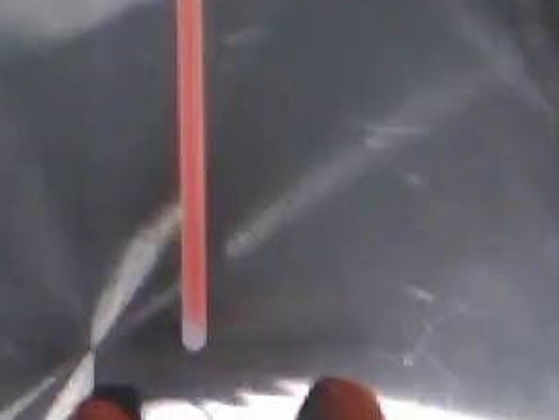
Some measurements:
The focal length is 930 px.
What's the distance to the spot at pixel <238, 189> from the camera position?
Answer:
194 millimetres from the camera.
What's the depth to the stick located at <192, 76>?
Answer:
192 millimetres from the camera.
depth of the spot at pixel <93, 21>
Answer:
Roughly 188 millimetres from the viewpoint.
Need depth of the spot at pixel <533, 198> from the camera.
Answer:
The spot at pixel <533, 198> sits about 201 millimetres away.
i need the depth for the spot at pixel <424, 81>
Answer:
The depth is 197 millimetres.
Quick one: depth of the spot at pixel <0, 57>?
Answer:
187 millimetres.
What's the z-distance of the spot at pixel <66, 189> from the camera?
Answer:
Somewhere near 190 millimetres.
